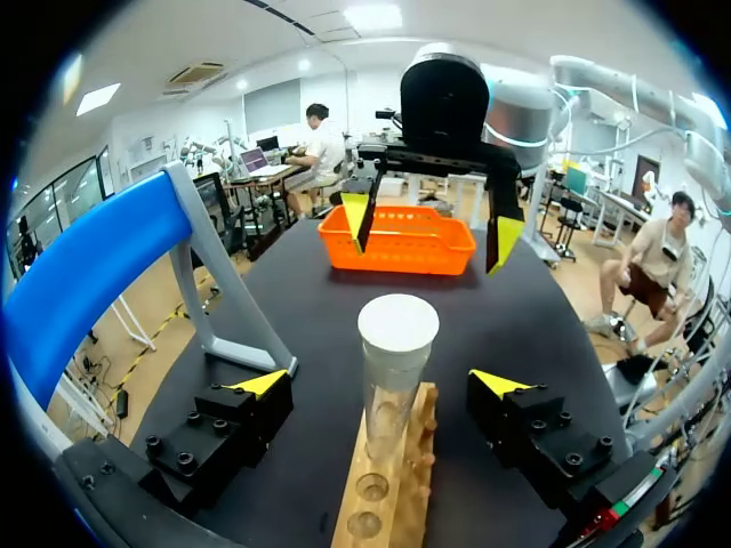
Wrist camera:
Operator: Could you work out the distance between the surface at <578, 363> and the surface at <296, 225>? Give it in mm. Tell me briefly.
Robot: Straight line: 752 millimetres.
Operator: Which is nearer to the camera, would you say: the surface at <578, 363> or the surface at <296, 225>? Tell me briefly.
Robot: The surface at <578, 363>, I think.
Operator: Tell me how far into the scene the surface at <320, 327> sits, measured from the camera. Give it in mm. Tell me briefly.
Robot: Somewhere near 356 millimetres.
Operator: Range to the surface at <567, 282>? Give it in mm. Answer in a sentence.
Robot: I'd estimate 1705 millimetres.
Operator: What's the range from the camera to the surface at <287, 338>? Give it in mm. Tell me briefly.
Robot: 336 millimetres from the camera.
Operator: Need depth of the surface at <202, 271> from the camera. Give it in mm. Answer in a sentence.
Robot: Its depth is about 1954 millimetres.
